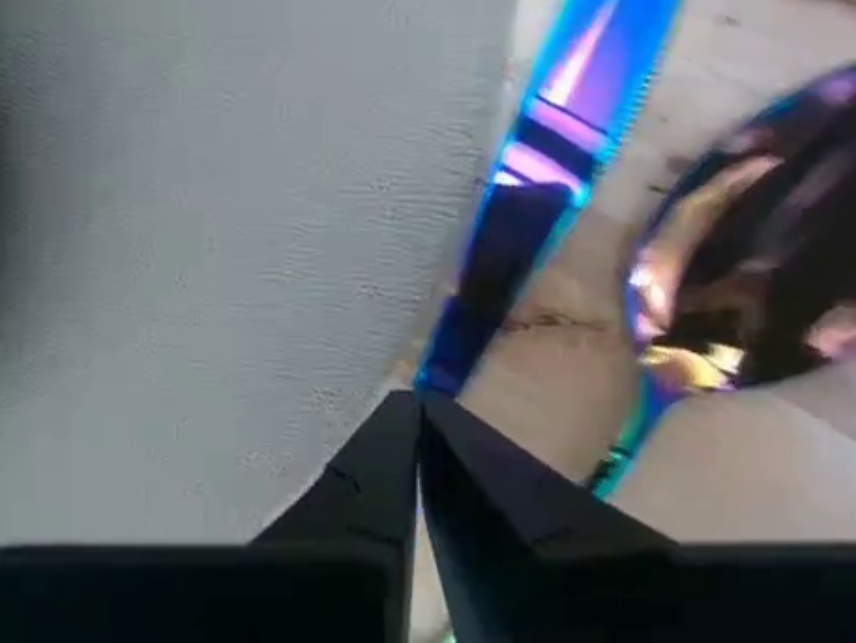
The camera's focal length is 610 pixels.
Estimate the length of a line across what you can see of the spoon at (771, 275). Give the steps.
Real span ≈ 4.5 cm
Edge pixels: (705, 157), (823, 365)
Span in the image = sqrt((823 - 705)^2 + (365 - 157)^2) = 239 px
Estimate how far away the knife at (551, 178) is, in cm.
12.1
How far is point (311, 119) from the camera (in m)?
0.132
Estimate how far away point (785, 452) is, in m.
0.118
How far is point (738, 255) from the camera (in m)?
0.107
